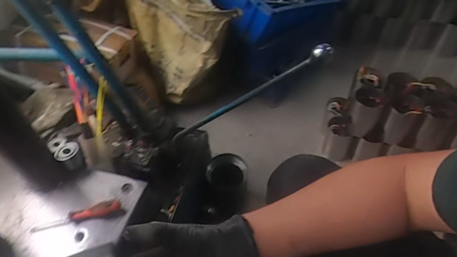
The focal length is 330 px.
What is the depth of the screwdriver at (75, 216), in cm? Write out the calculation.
Edge pixels: (29, 229), (121, 206)
Physical span across the line of sight ≈ 15.5 cm
Span in the image = √((121 - 29)² + (229 - 206)²) = 95 px
Distance from the camera = focal length × physical span / span in the image = 330 × 15.5 / 95 = 53.8 cm
